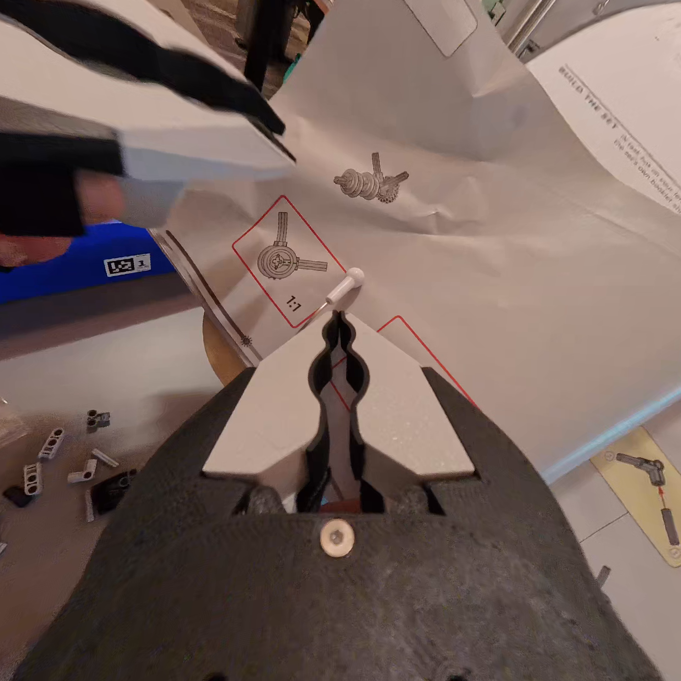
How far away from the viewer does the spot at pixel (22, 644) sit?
18.6 cm
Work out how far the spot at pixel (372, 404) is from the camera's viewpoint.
8.1 cm
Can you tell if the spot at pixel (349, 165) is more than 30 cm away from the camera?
nope
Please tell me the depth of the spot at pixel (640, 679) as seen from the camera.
3.9 cm
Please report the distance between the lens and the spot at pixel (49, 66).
7.5 cm
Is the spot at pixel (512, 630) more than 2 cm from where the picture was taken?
yep
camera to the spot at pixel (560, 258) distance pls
12.7 cm
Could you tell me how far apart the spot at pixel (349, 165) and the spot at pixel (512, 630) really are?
17.9 cm
